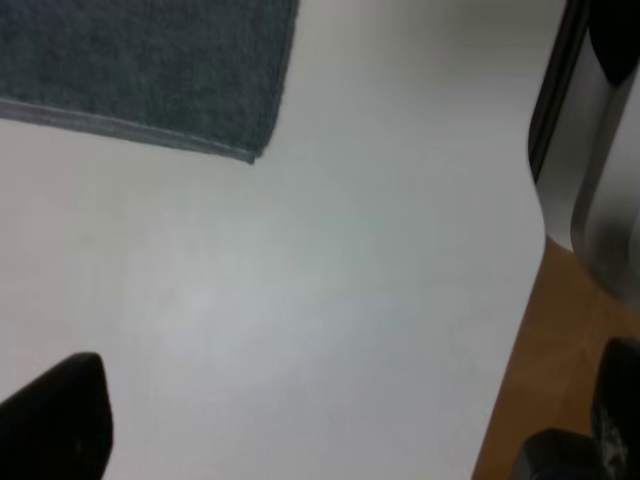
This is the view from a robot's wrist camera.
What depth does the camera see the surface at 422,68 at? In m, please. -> approx. 0.272 m
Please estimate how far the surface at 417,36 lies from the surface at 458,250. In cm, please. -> approx. 10.0 cm
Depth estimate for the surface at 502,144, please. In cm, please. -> approx. 27.8 cm
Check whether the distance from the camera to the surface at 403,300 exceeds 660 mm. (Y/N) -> N
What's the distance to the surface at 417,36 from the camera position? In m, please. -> approx. 0.269 m
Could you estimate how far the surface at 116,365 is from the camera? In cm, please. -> approx. 31.8 cm
